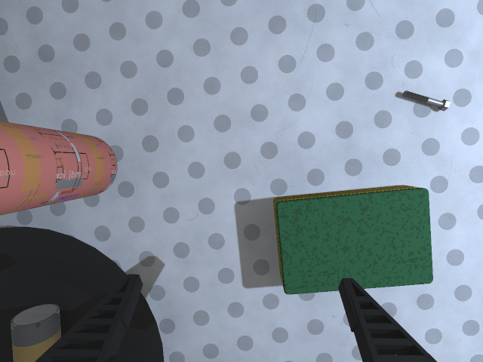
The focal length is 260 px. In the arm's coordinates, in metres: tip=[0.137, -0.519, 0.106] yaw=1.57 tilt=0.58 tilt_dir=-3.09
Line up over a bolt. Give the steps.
Bolt: at (428, 100)
Going straight down, the gripper lands at: (245, 229)
Offset right in the picture ≈ 0.147 m
Offset up in the picture ≈ 0.113 m
Picture right, in the arm's axes = (cos(yaw), sin(yaw)) = (cos(1.57), sin(1.57)) = (0.001, 1.000)
Picture up, in the arm's axes = (-sin(yaw), cos(yaw)) = (-1.000, 0.001)
Move = offset right * picture right + offset up * picture up = 0.147 * (0.001, 1.000) + 0.113 * (-1.000, 0.001) = (-0.113, 0.147) m
New position = tip + move = (0.137, -0.519) + (-0.113, 0.147) = (0.024, -0.372) m
Distance to move = sqrt((-0.113)^2 + 0.147^2) = 0.185 m
Lined up before the move (within 0.02 m)? 0.185 >= 0.02, so no
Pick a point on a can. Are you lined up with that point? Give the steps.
Can: at (50, 167)
Going straight down, the gripper lands at: (245, 229)
Offset right in the picture ≈ -0.113 m
Offset up in the picture ≈ 0.056 m
Picture right, in the arm's axes = (cos(yaw), sin(yaw)) = (cos(1.57), sin(1.57)) = (0.001, 1.000)
Picture up, in the arm's axes = (-sin(yaw), cos(yaw)) = (-1.000, 0.001)
Move = offset right * picture right + offset up * picture up = -0.113 * (0.001, 1.000) + 0.056 * (-1.000, 0.001) = (-0.056, -0.113) m
New position = tip + move = (0.137, -0.519) + (-0.056, -0.113) = (0.081, -0.632) m
Distance to move = sqrt((-0.056)^2 + (-0.113)^2) = 0.126 m
Lined up (within 0.02 m)? 0.126 >= 0.02, so no
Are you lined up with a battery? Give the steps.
Battery: at (35, 332)
Going straight down, the gripper lands at: (245, 229)
Offset right in the picture ≈ -0.168 m
Offset up in the picture ≈ -0.080 m
Picture right, in the arm's axes = (cos(yaw), sin(yaw)) = (cos(1.57), sin(1.57)) = (0.001, 1.000)
Picture up, in the arm's axes = (-sin(yaw), cos(yaw)) = (-1.000, 0.001)
Move = offset right * picture right + offset up * picture up = -0.168 * (0.001, 1.000) + (-0.080) * (-1.000, 0.001) = (0.080, -0.168) m
New position = tip + move = (0.137, -0.519) + (0.080, -0.168) = (0.217, -0.687) m
Distance to move = sqrt(0.080^2 + (-0.168)^2) = 0.186 m
Lined up (within 0.02 m)? 0.186 >= 0.02, so no
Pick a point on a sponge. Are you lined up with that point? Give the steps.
Sponge: at (354, 238)
Going straight down, the gripper lands at: (245, 229)
Offset right in the picture ≈ 0.084 m
Offset up in the picture ≈ 0.003 m
Picture right, in the arm's axes = (cos(yaw), sin(yaw)) = (cos(1.57), sin(1.57)) = (0.001, 1.000)
Picture up, in the arm's axes = (-sin(yaw), cos(yaw)) = (-1.000, 0.001)
Move = offset right * picture right + offset up * picture up = 0.084 * (0.001, 1.000) + 0.003 * (-1.000, 0.001) = (-0.003, 0.084) m
New position = tip + move = (0.137, -0.519) + (-0.003, 0.084) = (0.134, -0.435) m
Distance to move = sqrt((-0.003)^2 + 0.084^2) = 0.084 m
Lined up (within 0.02 m)? 0.084 >= 0.02, so no
